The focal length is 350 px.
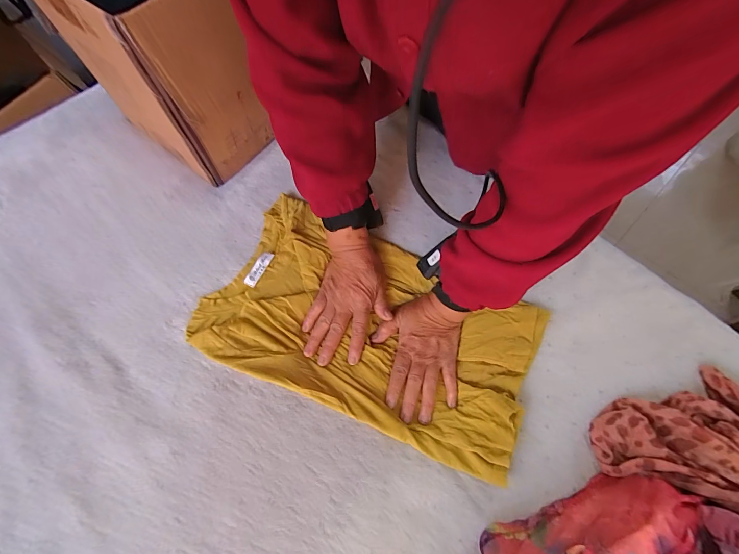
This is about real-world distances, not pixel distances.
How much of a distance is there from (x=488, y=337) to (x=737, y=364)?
30.2 cm

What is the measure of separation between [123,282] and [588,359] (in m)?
0.645

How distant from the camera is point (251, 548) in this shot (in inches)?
14.75

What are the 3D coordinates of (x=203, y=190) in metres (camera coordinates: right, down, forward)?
(-0.270, -0.141, 0.567)

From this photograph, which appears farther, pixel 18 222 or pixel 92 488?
pixel 18 222

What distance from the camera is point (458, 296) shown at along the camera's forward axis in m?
0.401

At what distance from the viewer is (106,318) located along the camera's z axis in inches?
19.03

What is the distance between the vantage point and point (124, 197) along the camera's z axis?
553 mm

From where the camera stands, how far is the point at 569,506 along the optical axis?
374mm

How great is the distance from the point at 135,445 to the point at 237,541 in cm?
16.3

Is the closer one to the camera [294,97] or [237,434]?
[294,97]

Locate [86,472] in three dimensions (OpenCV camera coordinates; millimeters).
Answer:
(-327, 226, 403)

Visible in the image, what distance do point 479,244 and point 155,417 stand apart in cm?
42.9

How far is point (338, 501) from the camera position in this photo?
39.1 centimetres

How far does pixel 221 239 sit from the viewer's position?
530mm

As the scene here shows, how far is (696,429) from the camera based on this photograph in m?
0.376

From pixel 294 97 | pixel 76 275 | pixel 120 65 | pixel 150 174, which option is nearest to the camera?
pixel 294 97

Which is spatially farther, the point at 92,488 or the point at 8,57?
the point at 8,57

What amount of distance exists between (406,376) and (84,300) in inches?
18.24

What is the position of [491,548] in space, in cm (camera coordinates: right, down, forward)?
(12.2, 27.2, 34.9)

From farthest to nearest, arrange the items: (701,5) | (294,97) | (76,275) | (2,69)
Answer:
(2,69)
(76,275)
(294,97)
(701,5)

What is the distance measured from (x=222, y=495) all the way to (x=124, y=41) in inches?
19.54

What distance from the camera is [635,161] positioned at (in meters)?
0.222
